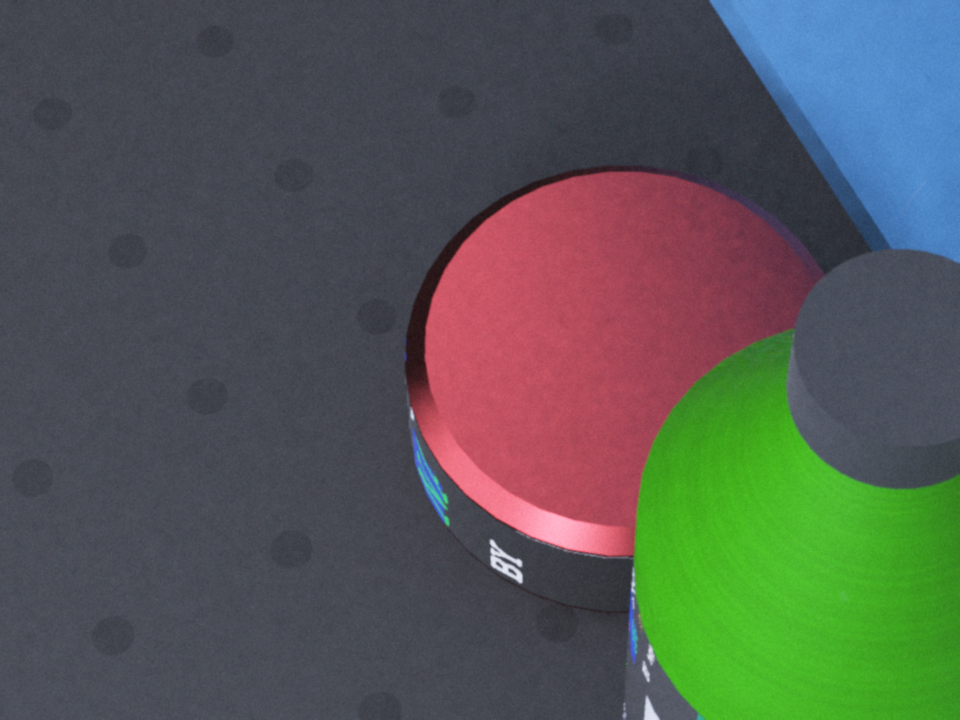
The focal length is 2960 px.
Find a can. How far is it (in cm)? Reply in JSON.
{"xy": [581, 359], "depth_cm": 56.2}
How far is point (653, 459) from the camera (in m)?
0.447
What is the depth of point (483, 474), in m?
0.551
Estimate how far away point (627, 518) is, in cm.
54.6
